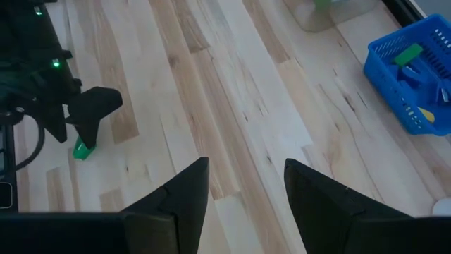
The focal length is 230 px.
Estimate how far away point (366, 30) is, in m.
0.40
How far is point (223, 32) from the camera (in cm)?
43.3
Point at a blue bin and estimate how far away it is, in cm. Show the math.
Location: (428, 32)
Opposite edges: (407, 27), (407, 130)
Size in pixels = 130 − 27 = 103 px
Actual size ≈ 14.9 cm
Depth = focal length × actual size ÷ size in pixels = 230 × 14.9 ÷ 103 = 33.3 cm
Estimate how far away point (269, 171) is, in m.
0.35
